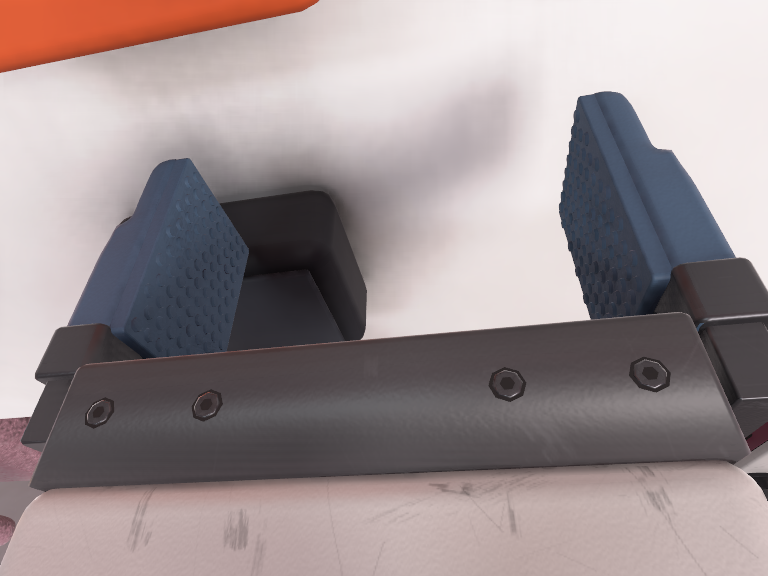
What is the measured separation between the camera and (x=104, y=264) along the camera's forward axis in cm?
10.1

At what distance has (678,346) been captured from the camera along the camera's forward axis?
61 mm

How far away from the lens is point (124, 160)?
0.168 metres

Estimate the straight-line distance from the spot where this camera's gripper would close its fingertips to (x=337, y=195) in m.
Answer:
0.057

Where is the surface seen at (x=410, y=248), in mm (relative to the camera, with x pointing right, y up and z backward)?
(12, 17, -207)

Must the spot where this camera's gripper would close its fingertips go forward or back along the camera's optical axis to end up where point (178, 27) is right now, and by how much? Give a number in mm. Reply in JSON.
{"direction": "back", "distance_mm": 44}

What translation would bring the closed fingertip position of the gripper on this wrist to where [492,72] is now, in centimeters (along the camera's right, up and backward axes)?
(3.2, 3.7, -1.2)

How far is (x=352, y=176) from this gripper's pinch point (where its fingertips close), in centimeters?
4.9

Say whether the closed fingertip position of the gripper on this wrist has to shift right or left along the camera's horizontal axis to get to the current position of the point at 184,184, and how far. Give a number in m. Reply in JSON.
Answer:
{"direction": "left", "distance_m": 0.050}

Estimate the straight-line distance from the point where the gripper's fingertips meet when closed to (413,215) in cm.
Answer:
6.3

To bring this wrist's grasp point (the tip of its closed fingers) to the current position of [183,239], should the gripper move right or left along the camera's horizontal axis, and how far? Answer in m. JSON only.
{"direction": "left", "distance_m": 0.049}

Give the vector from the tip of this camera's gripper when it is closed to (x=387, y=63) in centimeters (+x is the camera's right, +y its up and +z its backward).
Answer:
(0.1, 3.8, -1.0)

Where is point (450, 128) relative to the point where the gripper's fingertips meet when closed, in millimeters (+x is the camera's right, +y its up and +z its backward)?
(22, 25, -28)

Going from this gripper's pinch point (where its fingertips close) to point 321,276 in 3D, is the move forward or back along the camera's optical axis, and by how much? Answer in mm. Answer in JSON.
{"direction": "forward", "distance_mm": 38}

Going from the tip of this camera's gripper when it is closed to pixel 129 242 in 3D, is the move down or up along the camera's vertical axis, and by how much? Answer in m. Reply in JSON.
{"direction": "down", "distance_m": 0.018}

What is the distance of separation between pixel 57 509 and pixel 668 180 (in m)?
0.110

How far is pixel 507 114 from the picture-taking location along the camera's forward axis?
0.152 metres

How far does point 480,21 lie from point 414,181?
2.34 inches

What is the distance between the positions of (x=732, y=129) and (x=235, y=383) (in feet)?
0.581

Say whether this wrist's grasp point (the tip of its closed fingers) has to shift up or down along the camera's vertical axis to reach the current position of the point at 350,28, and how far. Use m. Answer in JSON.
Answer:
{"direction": "up", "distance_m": 0.044}
